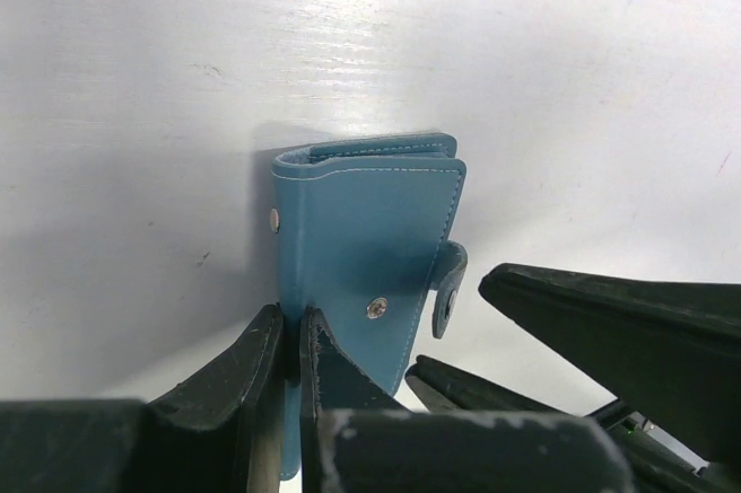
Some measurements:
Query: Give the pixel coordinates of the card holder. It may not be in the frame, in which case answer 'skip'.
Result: (358, 246)
